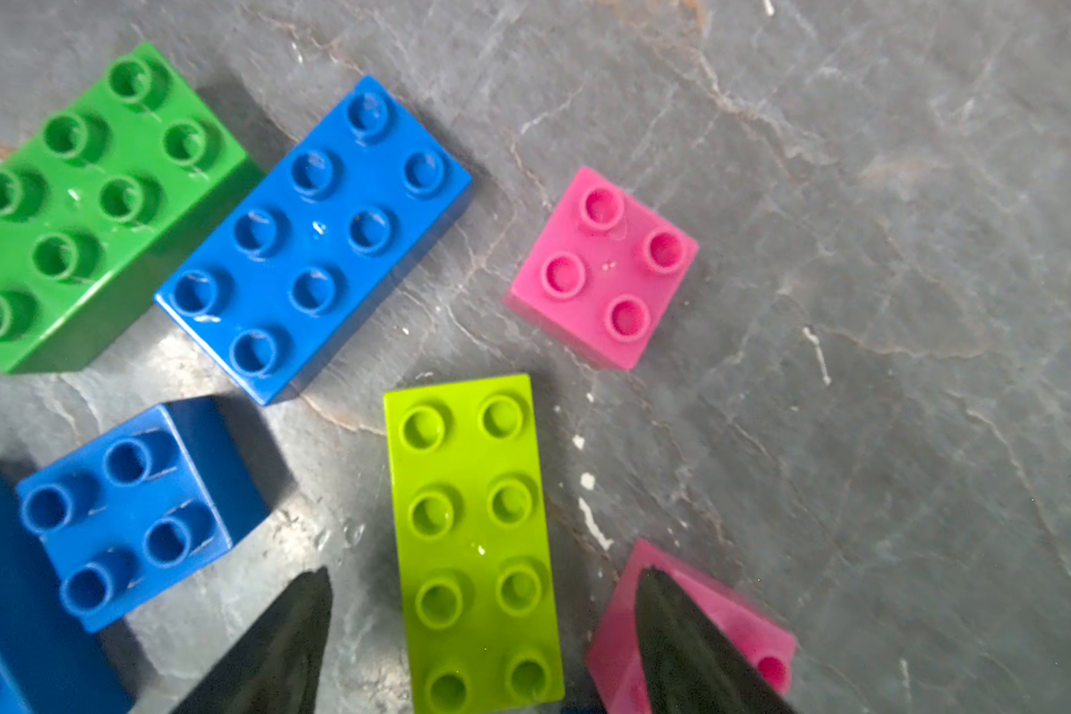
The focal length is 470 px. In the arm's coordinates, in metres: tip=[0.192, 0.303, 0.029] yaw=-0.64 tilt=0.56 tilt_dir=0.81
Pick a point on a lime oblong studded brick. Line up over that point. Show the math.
Lime oblong studded brick: at (463, 443)
Where the gripper would land: (488, 591)
Error right in the image: about -0.006 m
Error up in the image: about 0.028 m
Image right, in the arm's axes = (cos(yaw), sin(yaw)) = (cos(-0.64), sin(-0.64)) = (0.802, -0.597)
Image up, in the arm's axes = (-sin(yaw), cos(yaw)) = (0.597, 0.802)
Move = error right * image right + error up * image up = -0.006 * (0.802, -0.597) + 0.028 * (0.597, 0.802) = (0.012, 0.026) m
Target = tip + move = (0.192, 0.303) + (0.012, 0.026) = (0.204, 0.329) m
Length of the move = sqrt(0.012^2 + 0.026^2) = 0.029 m
Lined up already (within 0.02 m)? 0.029 >= 0.02, so no
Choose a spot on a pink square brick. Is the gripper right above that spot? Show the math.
Pink square brick: at (605, 268)
Where the gripper would land: (488, 591)
Error right in the image: about 0.024 m
Error up in the image: about 0.064 m
Image right, in the arm's axes = (cos(yaw), sin(yaw)) = (cos(-0.64), sin(-0.64)) = (0.802, -0.597)
Image up, in the arm's axes = (-sin(yaw), cos(yaw)) = (0.597, 0.802)
Move = error right * image right + error up * image up = 0.024 * (0.802, -0.597) + 0.064 * (0.597, 0.802) = (0.057, 0.037) m
Target = tip + move = (0.192, 0.303) + (0.057, 0.037) = (0.249, 0.340) m
Length of the move = sqrt(0.057^2 + 0.037^2) = 0.068 m
Lined up (within 0.02 m)? 0.068 >= 0.02, so no
